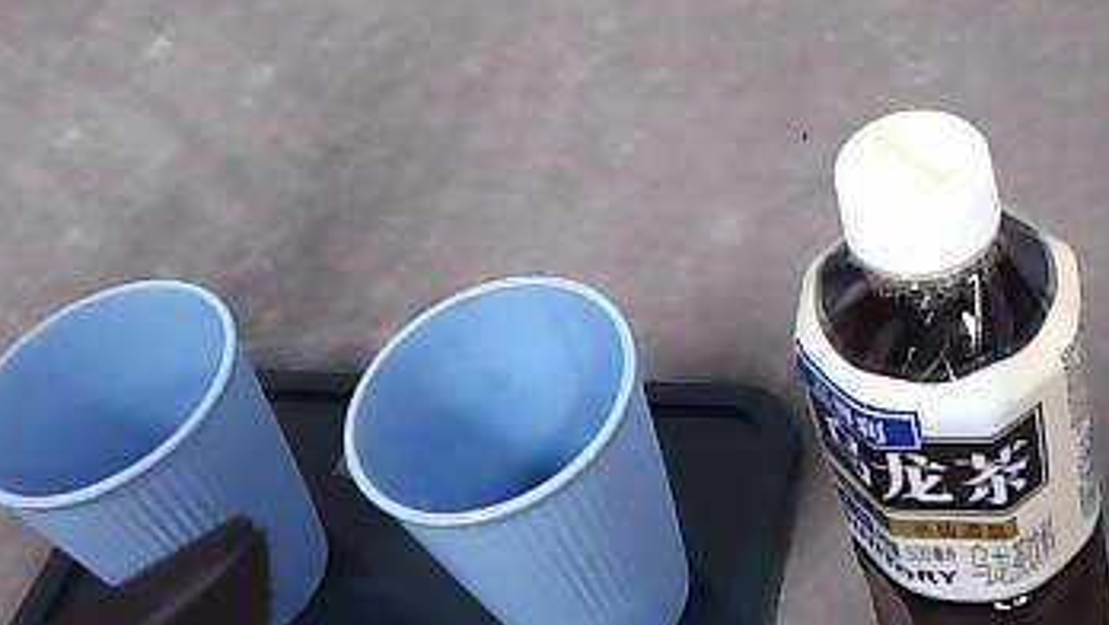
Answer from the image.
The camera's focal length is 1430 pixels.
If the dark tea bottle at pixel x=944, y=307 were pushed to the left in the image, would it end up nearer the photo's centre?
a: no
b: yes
b
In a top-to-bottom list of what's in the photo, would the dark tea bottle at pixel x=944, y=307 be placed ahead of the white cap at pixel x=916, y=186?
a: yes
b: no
b
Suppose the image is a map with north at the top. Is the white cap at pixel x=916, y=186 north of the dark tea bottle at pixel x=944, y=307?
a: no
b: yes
b
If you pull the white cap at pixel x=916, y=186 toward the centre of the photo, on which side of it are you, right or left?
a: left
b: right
a
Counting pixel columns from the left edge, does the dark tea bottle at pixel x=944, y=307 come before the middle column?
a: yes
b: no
b
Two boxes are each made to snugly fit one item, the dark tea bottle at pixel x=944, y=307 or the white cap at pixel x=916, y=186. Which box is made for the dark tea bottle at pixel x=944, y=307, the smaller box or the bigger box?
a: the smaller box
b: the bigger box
b
